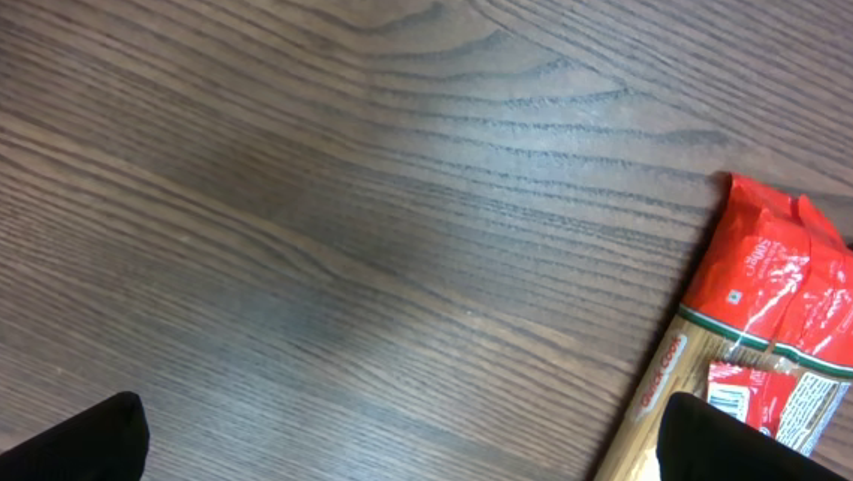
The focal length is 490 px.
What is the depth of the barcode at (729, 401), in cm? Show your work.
True size ≈ 1.6 cm
Opposite edges: (708, 399), (747, 404)
Apparent size = √((747 − 708)² + (404 − 399)²) = 39 px
Depth = focal length × true size / apparent size = 490 × 1.6 / 39 = 20.1 cm
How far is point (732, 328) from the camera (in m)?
0.216
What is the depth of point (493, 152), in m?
0.228
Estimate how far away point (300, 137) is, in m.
0.227
